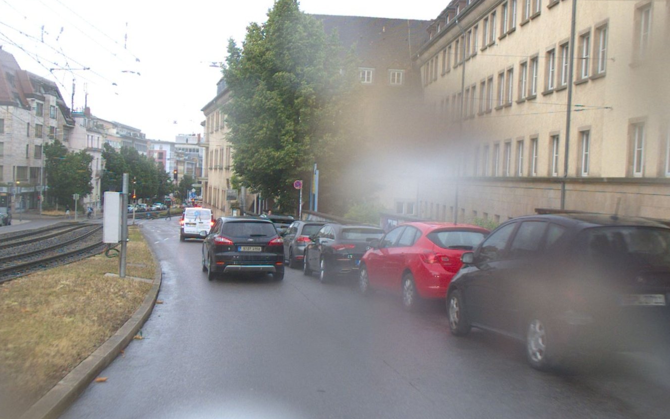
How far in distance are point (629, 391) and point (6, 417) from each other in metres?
5.31

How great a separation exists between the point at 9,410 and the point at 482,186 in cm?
4572

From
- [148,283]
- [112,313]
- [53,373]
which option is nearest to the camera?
[53,373]

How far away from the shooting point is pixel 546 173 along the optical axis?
38.1 meters

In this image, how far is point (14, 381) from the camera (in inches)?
258

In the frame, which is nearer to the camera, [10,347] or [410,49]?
[10,347]

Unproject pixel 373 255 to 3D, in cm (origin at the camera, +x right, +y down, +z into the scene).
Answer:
(75, 86, 1580)

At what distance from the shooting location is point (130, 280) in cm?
1619

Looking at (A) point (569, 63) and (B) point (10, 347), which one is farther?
(A) point (569, 63)

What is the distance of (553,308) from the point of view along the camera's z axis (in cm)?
812

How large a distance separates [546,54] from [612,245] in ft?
102

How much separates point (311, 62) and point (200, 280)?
3390 cm

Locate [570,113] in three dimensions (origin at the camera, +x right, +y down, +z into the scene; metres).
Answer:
(10.11, -3.92, 34.94)

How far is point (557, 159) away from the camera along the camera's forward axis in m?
37.5

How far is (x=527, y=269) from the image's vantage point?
8708 mm

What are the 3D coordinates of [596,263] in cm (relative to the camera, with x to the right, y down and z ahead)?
(258, 51, 802)

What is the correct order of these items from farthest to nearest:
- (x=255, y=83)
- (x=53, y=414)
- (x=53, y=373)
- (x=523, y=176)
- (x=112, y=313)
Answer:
1. (x=255, y=83)
2. (x=523, y=176)
3. (x=112, y=313)
4. (x=53, y=373)
5. (x=53, y=414)

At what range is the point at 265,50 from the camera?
48656mm

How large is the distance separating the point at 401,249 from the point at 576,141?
22.0 metres

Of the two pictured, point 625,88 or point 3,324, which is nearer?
point 3,324

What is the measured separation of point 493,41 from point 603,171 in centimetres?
1896

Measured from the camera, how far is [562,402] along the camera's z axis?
284 inches

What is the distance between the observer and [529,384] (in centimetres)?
770
